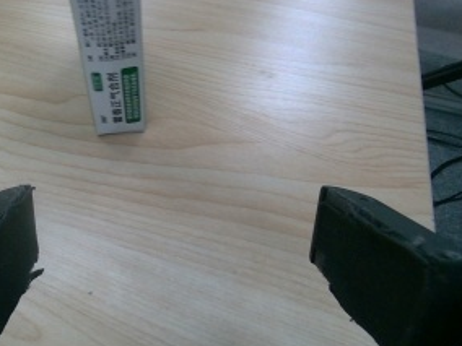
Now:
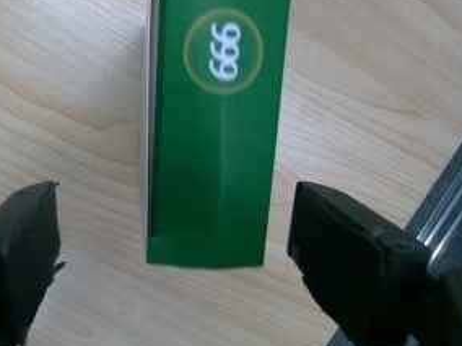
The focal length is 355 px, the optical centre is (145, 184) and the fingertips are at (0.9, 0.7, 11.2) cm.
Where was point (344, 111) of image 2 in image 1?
[290, 69]
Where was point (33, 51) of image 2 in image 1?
[1, 63]
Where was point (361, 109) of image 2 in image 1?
[306, 67]
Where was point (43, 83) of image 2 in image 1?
[6, 80]
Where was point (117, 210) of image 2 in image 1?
[78, 165]
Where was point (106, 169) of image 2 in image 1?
[64, 131]
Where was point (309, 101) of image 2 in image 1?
[254, 66]
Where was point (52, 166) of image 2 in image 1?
[7, 135]
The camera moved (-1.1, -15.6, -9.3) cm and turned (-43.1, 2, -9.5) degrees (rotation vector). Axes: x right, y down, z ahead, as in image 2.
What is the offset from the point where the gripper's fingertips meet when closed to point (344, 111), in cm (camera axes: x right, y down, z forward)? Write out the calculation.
Match in image 1: (290, 69)
Lens distortion: small
Corrected for the turn = (290, 69) rotated by (43.1, -2, 9.5) degrees = (458, -372)
Shift in y = -372 - 111 = -483 px
Pixels from centre = -372 - 184 = -556 px
Depth = (focal length · move down - pixels from centre · move ahead) / shift = (355 · (-15.6) - (-556) · (-9.3)) / (-483) = (-5538 - 5170.8) / (-483) = -10708.8 / (-483) = 22.2 cm
Right of the camera = (x - centre x) · depth / focal length = (344 - 145) · 22.2 / 355 = 12.4 cm
Down from the camera = (y - centre y) · depth / focal length = (111 - 184) · 22.2 / 355 = -4.6 cm
Offset = (right, down, depth) - fingertips = (12.4, -4.6, 22.2) - (0.9, 0.7, 11.2) = (11.5, -5.3, 11.0) cm
Would the fingertips close on that exact spot? no
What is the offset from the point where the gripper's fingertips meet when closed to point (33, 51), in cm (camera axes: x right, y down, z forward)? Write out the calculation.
Match in image 1: (1, 63)
Lens distortion: small
Corrected for the turn = (1, 63) rotated by (43.1, -2, 9.5) degrees = (-98, -570)
Shift in y = -570 - 51 = -621 px
Pixels from centre = -570 - 184 = -754 px
Depth = (focal length · move down - pixels from centre · move ahead) / shift = (355 · (-15.6) - (-754) · (-9.3)) / (-621) = (-5538 - 7012.2) / (-621) = -12550.2 / (-621) = 20.2 cm
Right of the camera = (x - centre x) · depth / focal length = (33 - 145) · 20.2 / 355 = -6.4 cm
Down from the camera = (y - centre y) · depth / focal length = (51 - 184) · 20.2 / 355 = -7.6 cm
Offset = (right, down, depth) - fingertips = (-6.4, -7.6, 20.2) - (0.9, 0.7, 11.2) = (-7.3, -8.3, 9.0) cm
Would the fingertips close on that exact spot? no
